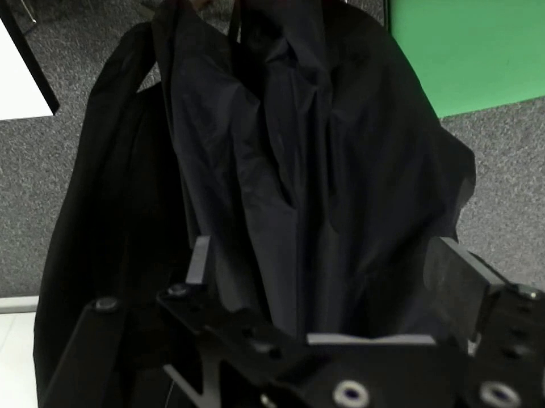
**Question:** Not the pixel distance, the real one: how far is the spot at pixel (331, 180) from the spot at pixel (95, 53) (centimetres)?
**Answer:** Looks like 113.5 cm.

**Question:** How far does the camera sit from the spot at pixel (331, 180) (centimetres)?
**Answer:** Around 42.7 cm.

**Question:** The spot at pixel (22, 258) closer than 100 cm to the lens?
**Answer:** no

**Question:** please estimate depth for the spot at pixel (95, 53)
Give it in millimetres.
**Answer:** I'd estimate 1235 mm.

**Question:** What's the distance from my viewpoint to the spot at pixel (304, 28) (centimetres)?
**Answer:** Close to 53.0 cm.

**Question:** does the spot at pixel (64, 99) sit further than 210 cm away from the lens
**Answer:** no

